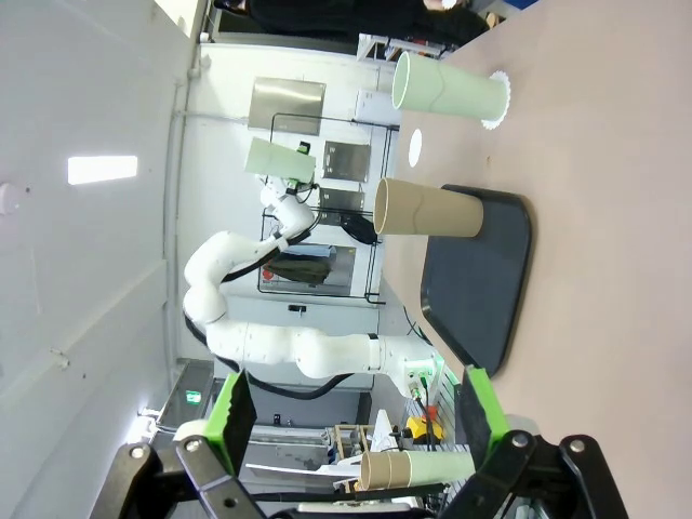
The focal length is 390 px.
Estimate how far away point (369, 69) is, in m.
3.949
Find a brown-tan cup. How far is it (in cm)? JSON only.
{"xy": [409, 208], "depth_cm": 54.6}
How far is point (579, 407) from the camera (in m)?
0.332
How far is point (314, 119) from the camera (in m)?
4.046
